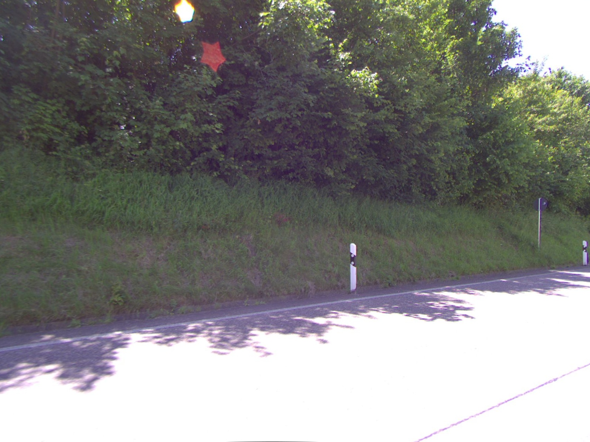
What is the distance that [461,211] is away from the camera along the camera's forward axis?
15.5 metres

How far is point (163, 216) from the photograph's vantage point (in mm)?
7736

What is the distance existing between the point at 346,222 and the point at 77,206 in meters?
7.31

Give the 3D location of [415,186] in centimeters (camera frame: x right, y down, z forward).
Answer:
(472, -129, 1458)

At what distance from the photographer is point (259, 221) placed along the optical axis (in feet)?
30.2

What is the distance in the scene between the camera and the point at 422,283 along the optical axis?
31.2 ft

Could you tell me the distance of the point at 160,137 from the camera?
8878mm

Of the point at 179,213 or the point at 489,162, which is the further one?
the point at 489,162

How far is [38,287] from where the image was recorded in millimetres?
5385

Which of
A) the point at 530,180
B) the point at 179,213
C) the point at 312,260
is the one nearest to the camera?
the point at 179,213

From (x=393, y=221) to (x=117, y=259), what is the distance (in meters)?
9.06

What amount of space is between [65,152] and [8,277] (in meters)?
3.84

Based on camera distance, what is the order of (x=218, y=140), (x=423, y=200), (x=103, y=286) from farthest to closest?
(x=423, y=200) → (x=218, y=140) → (x=103, y=286)

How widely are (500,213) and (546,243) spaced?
2.32m

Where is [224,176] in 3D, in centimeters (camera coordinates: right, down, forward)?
(-204, -122, 1039)

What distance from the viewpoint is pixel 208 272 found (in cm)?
716

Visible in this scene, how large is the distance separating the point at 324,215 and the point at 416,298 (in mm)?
4065

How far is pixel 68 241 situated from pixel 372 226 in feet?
28.1

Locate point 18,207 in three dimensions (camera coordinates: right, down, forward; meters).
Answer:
(-4.98, -0.22, 6.27)

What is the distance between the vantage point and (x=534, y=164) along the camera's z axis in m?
23.5

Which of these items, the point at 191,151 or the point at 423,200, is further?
the point at 423,200

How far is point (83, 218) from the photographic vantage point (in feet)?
22.4

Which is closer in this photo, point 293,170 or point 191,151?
point 191,151
